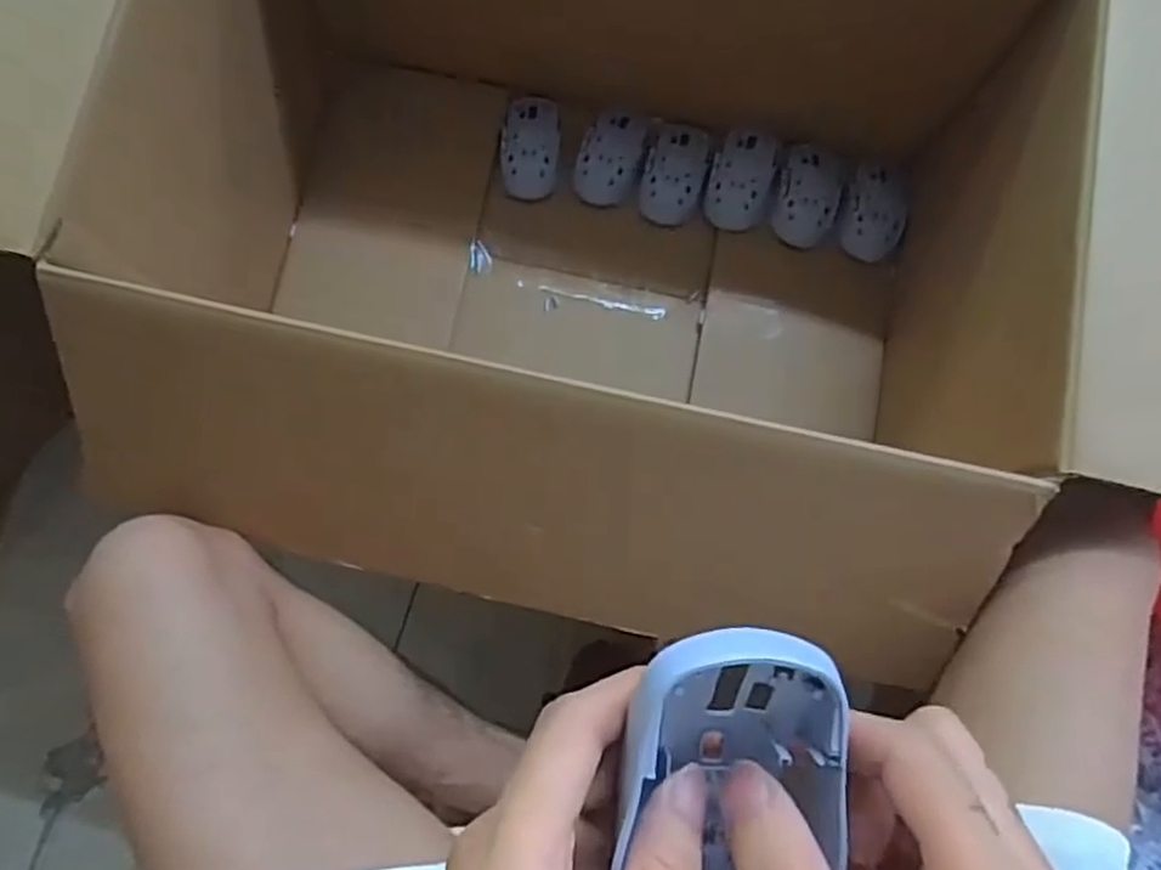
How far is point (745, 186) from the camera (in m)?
0.76
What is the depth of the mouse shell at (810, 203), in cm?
77.8
